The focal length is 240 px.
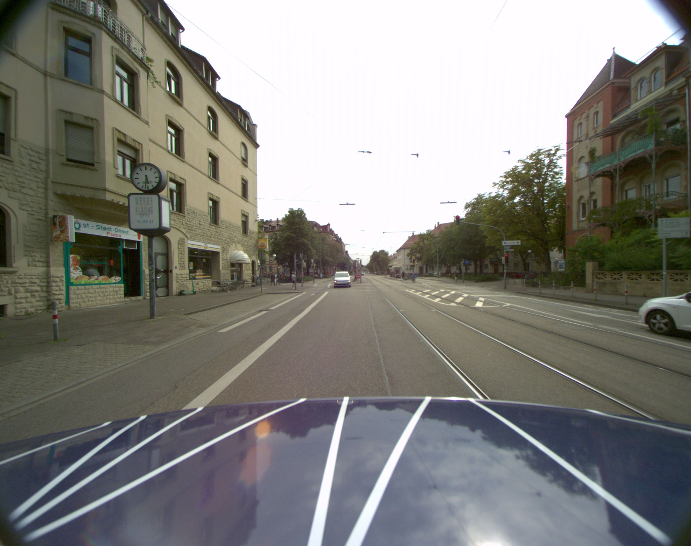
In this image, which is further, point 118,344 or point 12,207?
point 12,207

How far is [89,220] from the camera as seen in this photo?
391 inches

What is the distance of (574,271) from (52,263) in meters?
28.3

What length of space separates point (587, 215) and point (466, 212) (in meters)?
26.5

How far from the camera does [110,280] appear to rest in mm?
11289

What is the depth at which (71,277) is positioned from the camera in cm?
928

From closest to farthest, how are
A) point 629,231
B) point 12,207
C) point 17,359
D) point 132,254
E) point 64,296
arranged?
point 17,359, point 12,207, point 64,296, point 132,254, point 629,231

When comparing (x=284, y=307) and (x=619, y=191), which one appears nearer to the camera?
(x=284, y=307)

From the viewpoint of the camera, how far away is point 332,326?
7.69 m

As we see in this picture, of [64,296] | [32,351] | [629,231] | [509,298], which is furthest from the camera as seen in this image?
[629,231]

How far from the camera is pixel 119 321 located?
8.10 metres

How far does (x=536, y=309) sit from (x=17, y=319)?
1884cm

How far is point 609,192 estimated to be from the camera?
20.2 metres

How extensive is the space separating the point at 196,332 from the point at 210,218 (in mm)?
14143

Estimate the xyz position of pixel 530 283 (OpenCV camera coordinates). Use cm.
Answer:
(1642, 71, 2164)

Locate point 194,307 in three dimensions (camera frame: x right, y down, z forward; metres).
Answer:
(-7.05, 1.48, 11.23)

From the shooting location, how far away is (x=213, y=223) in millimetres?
19084

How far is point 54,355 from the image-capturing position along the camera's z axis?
5.03m

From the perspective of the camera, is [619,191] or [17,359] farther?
[619,191]

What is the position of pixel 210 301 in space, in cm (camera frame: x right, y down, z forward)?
(-766, 142, 1364)

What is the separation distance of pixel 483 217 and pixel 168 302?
3977 cm

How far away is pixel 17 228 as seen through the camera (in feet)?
26.0

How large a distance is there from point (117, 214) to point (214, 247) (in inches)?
313
